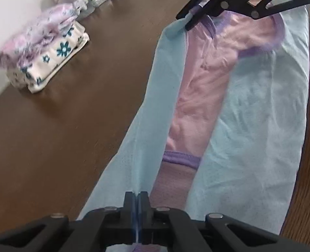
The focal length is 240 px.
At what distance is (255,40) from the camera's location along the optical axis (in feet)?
0.931

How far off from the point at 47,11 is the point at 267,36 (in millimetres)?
422

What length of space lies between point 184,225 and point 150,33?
0.364m

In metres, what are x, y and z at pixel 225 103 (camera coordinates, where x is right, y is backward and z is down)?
(0.069, -0.232, -0.023)

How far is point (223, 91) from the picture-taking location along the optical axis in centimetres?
24.7

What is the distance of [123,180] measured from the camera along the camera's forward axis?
0.212 m

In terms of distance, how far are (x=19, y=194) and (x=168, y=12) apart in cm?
39.8

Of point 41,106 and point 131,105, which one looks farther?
point 41,106

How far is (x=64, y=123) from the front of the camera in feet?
1.046

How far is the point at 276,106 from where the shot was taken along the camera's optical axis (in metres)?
0.206

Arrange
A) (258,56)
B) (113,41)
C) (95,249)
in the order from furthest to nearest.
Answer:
1. (113,41)
2. (258,56)
3. (95,249)

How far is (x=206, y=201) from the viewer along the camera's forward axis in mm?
172

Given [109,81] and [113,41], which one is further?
[113,41]

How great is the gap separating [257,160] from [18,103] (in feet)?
1.426

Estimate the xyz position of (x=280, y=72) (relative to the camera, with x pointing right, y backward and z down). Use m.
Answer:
(0.131, -0.226, -0.057)

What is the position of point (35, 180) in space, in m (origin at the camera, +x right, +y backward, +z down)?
(-0.147, -0.267, 0.065)

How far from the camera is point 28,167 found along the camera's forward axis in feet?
0.941

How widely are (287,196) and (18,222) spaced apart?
0.900 ft

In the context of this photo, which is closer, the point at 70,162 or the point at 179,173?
the point at 179,173

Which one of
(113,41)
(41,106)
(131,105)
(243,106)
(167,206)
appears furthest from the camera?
(113,41)

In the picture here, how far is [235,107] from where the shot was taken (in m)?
0.224

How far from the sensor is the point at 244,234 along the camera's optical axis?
0.078m

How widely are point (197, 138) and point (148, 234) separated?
13.1 cm
